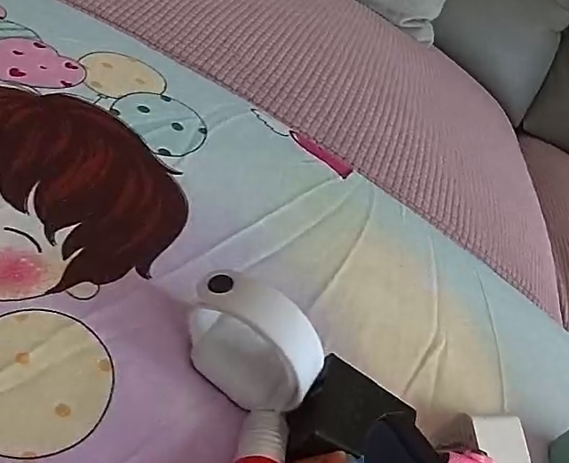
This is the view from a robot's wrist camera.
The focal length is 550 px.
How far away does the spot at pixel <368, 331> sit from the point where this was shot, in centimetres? 28.0cm
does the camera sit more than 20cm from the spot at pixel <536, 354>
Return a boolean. True
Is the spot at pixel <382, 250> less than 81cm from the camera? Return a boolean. True
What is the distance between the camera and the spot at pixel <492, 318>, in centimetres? 35.0cm
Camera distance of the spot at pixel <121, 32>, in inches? 15.3in
